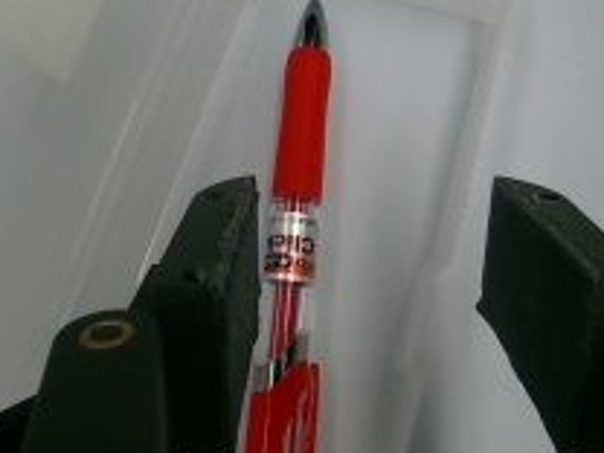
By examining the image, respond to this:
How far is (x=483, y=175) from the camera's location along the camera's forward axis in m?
0.155

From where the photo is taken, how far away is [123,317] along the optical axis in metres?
0.073

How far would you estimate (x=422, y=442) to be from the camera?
140 mm

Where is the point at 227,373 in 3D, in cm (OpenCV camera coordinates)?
(-0.9, 1.8, 7.8)

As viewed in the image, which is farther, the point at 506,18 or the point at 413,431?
the point at 506,18

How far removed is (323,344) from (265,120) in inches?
2.31

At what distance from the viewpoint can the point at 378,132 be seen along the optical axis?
6.28 inches

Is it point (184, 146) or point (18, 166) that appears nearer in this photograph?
point (18, 166)

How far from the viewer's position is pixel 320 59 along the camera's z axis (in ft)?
0.507

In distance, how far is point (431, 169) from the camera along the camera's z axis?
0.511 ft

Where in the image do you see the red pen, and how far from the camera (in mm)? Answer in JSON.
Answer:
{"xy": [294, 274], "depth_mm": 140}

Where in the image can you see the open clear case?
(460, 100)

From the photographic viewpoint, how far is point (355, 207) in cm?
15.5

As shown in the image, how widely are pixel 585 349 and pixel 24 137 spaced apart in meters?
0.109

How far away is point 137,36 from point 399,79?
67 mm

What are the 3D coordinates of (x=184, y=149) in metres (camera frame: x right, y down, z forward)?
(-0.030, -0.020, 0.163)

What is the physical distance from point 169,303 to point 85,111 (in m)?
0.082

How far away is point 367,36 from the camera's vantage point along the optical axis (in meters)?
0.167

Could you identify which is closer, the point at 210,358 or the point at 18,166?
the point at 210,358
